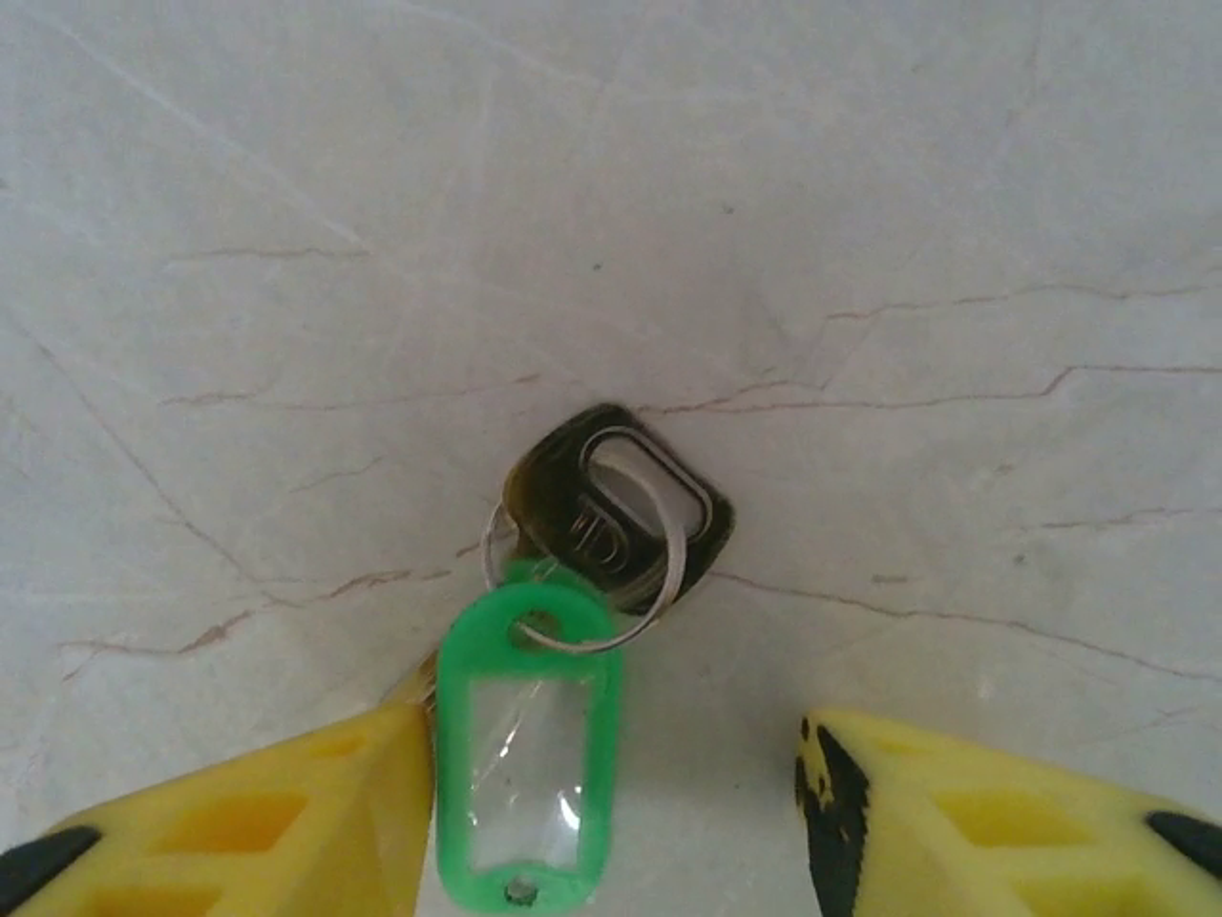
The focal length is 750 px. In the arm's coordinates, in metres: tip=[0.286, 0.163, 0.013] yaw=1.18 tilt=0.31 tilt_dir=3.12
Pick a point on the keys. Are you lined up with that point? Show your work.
Keys: pixel (608, 512)
Spot straight below the gripper: (614, 744)
Gap right in the image ≈ 0.000 m
Gap up in the image ≈ 0.029 m
Image right, in the arm's axes = (cos(yaw), sin(yaw)) = (cos(1.18), sin(1.18)) = (0.381, 0.925)
Image up, in the arm's axes = (-sin(yaw), cos(yaw)) = (-0.925, 0.381)
Move = gap right × image right + gap up × image up = 0.000 × (0.381, 0.925) + 0.029 × (-0.925, 0.381) = (-0.027, 0.011) m
Target = tip + move = (0.286, 0.163) + (-0.027, 0.011) = (0.259, 0.174) m
Distance to move = √((-0.027)² + 0.011²) = 0.029 m
Lined up (within 0.02 m)? 0.029 ≥ 0.02, so no
